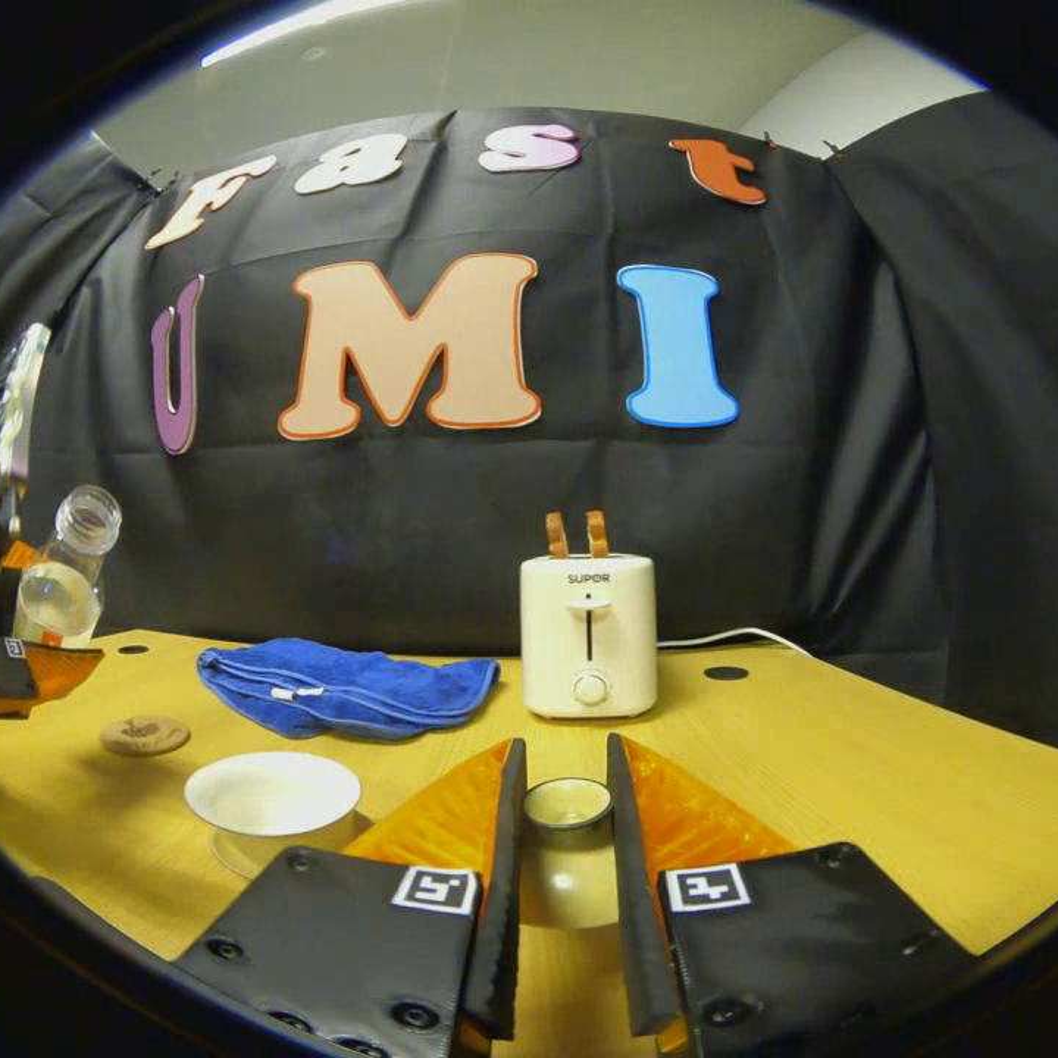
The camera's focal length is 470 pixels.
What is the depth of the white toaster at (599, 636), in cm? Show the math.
Real size ≈ 13.5 cm
Edges: (520, 636), (656, 636)
Size in pixels = 656 - 520 = 136 px
Depth = focal length · real size / size in pixels = 470 · 13.5 / 136 = 46.7 cm
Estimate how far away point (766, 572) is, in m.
0.70
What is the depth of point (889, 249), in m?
0.64
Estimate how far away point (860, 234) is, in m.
0.67
